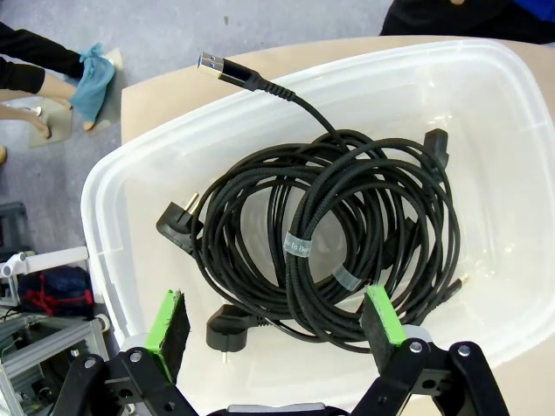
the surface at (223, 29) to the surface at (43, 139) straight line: 117.8 centimetres
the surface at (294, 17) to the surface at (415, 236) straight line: 124.8 centimetres
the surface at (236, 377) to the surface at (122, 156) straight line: 20.1 centimetres
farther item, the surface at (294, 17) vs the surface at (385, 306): the surface at (294, 17)
